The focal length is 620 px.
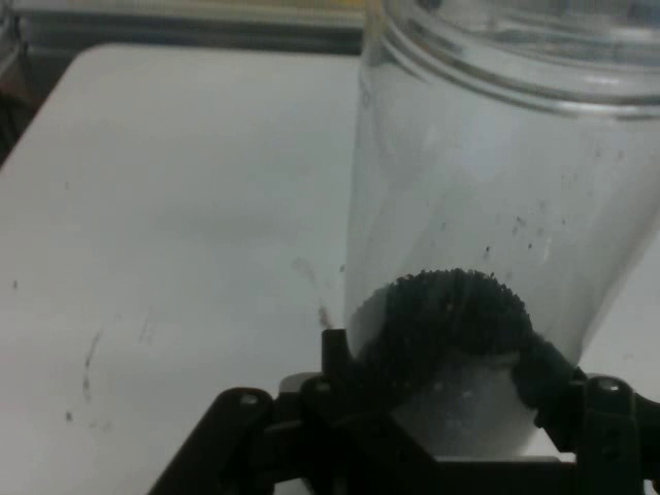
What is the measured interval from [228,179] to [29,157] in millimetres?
135

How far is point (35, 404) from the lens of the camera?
11.42 inches

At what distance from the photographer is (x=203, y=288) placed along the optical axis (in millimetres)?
343

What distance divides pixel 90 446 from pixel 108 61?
342 millimetres

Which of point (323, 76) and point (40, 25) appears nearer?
point (323, 76)

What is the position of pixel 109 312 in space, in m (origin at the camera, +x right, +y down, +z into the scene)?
(-0.116, 0.035, 0.329)

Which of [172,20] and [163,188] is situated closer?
[163,188]

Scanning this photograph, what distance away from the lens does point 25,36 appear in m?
0.680

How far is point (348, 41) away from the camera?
0.665m

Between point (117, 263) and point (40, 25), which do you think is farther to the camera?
point (40, 25)

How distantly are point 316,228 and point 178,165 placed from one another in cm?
11.0

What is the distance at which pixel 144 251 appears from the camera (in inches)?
14.24

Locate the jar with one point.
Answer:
(495, 206)

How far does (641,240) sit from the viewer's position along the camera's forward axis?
37.1cm

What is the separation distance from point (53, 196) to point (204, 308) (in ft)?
0.454

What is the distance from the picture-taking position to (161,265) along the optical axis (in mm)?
354

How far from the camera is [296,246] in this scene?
0.367 meters

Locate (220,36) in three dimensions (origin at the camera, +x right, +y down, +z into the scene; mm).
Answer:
(-118, -225, 670)
